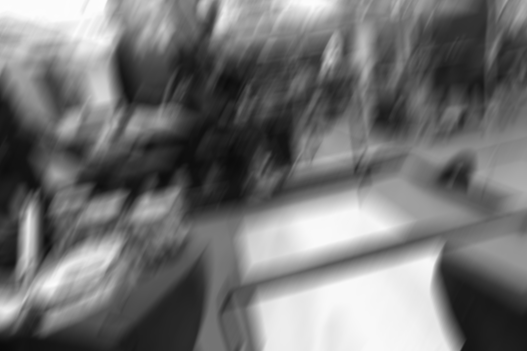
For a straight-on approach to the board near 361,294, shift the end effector 4.1 cm right and 11.9 cm down.
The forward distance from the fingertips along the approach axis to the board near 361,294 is 15.9 cm.
